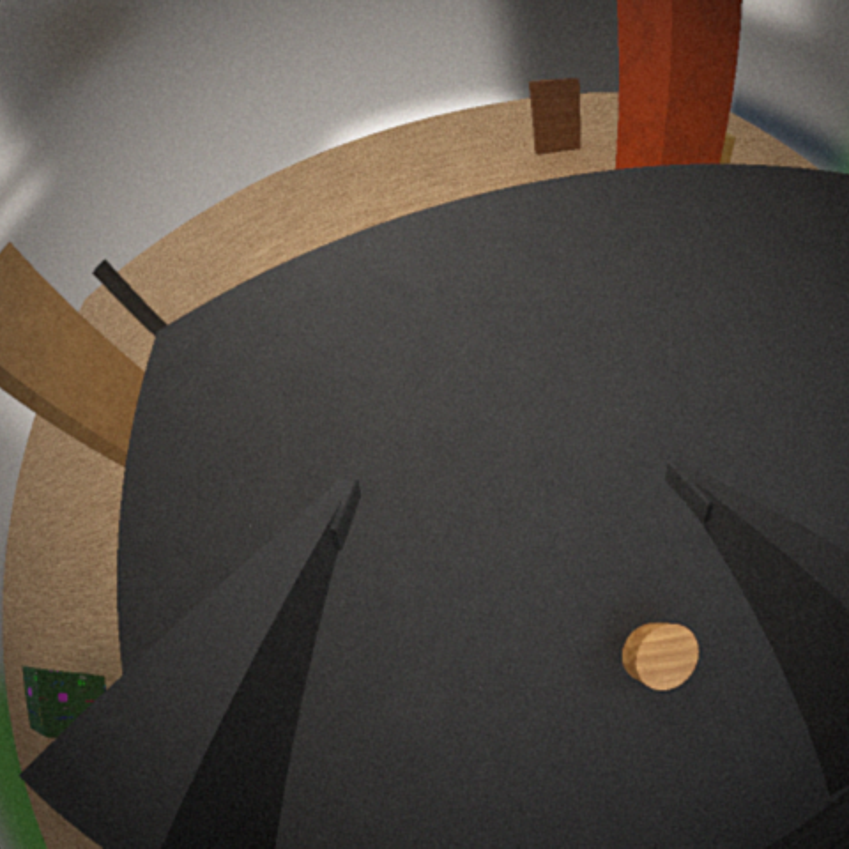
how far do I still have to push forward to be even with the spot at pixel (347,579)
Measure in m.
0.114m in the pointing direction.
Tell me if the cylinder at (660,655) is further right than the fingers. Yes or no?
Yes
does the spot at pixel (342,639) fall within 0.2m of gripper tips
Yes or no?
No
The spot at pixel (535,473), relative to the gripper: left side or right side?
right
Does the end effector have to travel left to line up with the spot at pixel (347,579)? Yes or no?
Yes
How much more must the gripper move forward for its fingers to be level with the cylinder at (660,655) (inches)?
0.5in along the approach axis.
